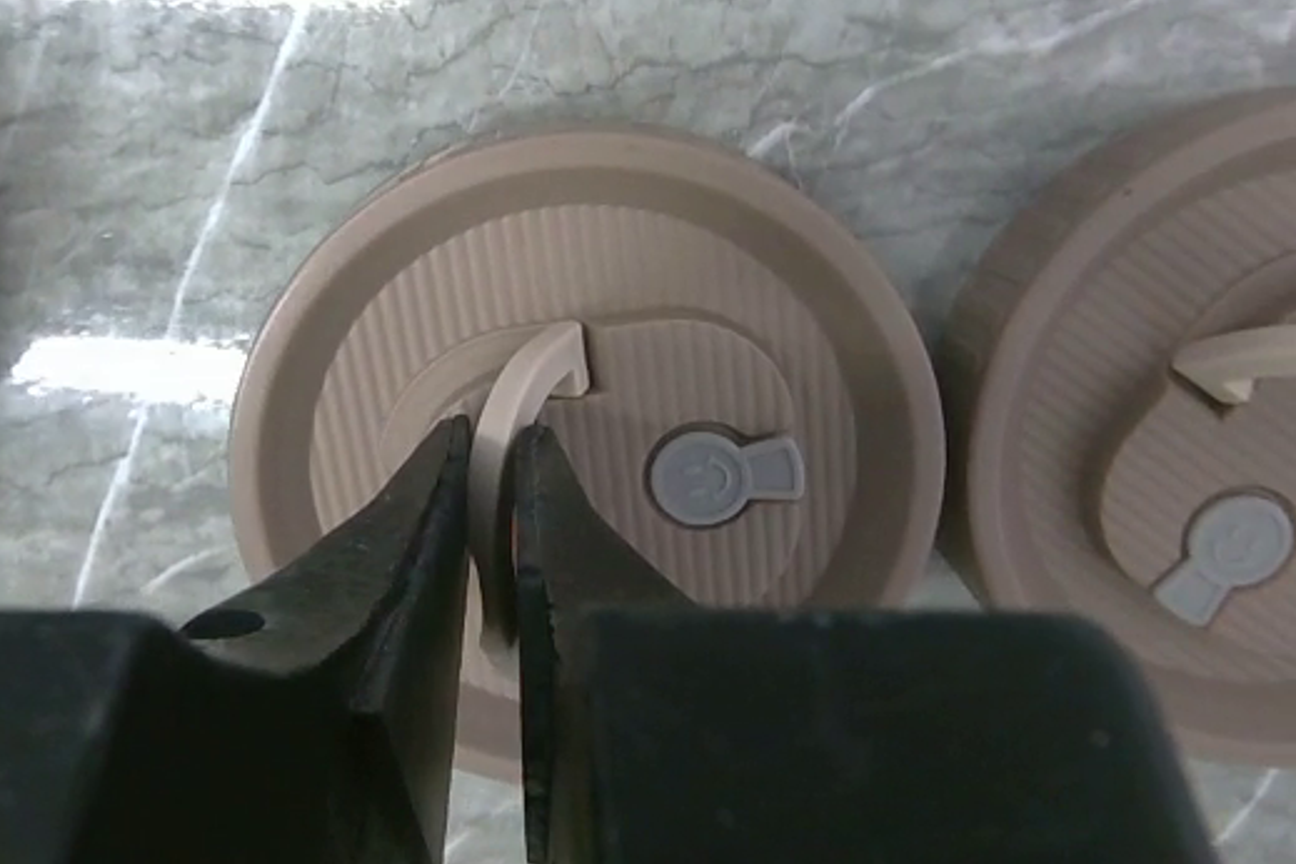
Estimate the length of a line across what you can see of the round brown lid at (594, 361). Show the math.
True size: about 10.8 cm
Endpoints: (258, 341), (931, 381)
Apparent size = sqrt((931 - 258)^2 + (381 - 341)^2) = 674 px
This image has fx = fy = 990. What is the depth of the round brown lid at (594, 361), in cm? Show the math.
Depth = focal length * true size / apparent size = 990 * 10.8 / 674 = 15.9 cm
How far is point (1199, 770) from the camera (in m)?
0.190
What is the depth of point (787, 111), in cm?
16.7
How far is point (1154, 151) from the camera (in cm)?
15.1
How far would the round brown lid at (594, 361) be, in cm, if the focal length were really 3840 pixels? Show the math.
Depth = focal length * true size / apparent size = 3840 * 10.8 / 674 = 61.5 cm
